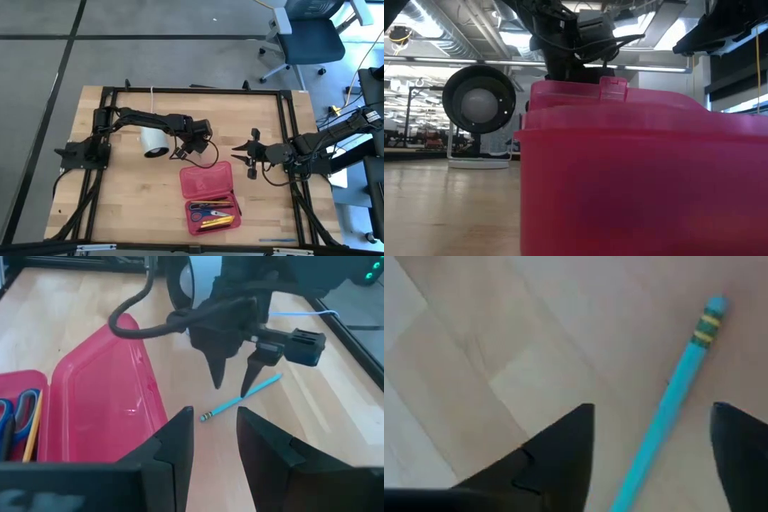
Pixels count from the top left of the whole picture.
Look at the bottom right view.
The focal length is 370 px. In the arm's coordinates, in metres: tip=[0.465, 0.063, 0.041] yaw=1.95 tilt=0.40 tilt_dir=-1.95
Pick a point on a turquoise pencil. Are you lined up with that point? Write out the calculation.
Turquoise pencil: at (665, 407)
Where the gripper would land: (672, 399)
Error right in the picture ≈ -0.002 m
Error up in the picture ≈ -0.003 m
Picture right, in the arm's axes = (cos(yaw), sin(yaw)) = (cos(1.95), sin(1.95)) = (-0.370, 0.929)
Picture up, in the arm's axes = (-sin(yaw), cos(yaw)) = (-0.929, -0.370)
Move = error right × picture right + error up × picture up = -0.002 × (-0.370, 0.929) + (-0.003) × (-0.929, -0.370) = (0.004, -0.001) m
New position = tip + move = (0.465, 0.063) + (0.004, -0.001) = (0.469, 0.062) m
Length of the move = √(0.004² + (-0.001)²) = 0.004 m
Lined up (within 0.02 m)? 0.004 < 0.02, so yes
